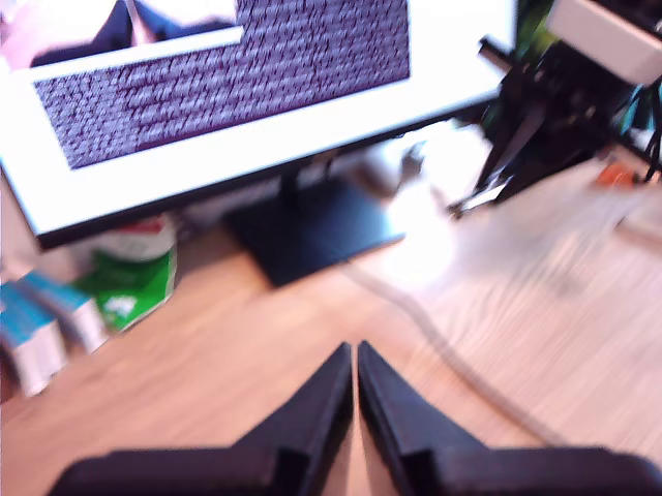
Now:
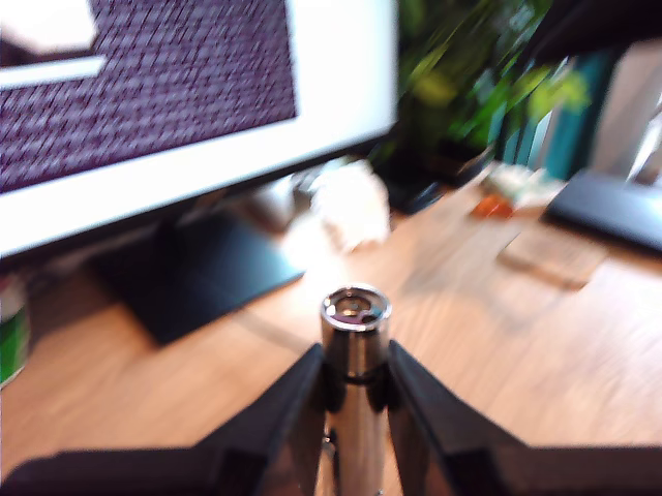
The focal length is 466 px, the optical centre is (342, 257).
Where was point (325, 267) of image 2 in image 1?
[429, 229]
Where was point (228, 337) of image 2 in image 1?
[334, 283]
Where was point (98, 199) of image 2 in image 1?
[233, 153]
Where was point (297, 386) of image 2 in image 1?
on the gripper
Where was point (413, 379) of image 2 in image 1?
on the gripper
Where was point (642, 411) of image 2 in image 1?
out of view
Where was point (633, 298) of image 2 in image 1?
out of view
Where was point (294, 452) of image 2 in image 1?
on the gripper
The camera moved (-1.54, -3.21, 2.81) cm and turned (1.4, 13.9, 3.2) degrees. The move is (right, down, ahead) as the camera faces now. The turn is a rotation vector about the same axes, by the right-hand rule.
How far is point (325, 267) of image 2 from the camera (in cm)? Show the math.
Match in image 1: (429, 229)
Lens distortion: small
Without the rotation = (429, 229) rotated by (-1.4, -13.9, -3.2) degrees = (314, 239)
Parallax in y = 239 - 267 = -28 px
Pixels from centre = 239 - 257 = -18 px
Depth = (focal length * move down - pixels from centre * move ahead) / parallax = (466 * (-3.21) - (-18) * 2.81) / (-28) = (-1495.86 - (-50.58)) / (-28) = -1445.28 / (-28) = 51.6 cm
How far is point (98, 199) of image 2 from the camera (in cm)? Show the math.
Match in image 1: (233, 153)
Lens distortion: small
Without the rotation = (233, 153) rotated by (-1.4, -13.9, -3.2) degrees = (99, 166)
Parallax in y = 166 - 199 = -33 px
Pixels from centre = 166 - 257 = -91 px
Depth = (focal length * move down - pixels from centre * move ahead) / parallax = (466 * (-3.21) - (-91) * 2.81) / (-33) = (-1495.86 - (-255.71)) / (-33) = -1240.15 / (-33) = 37.6 cm
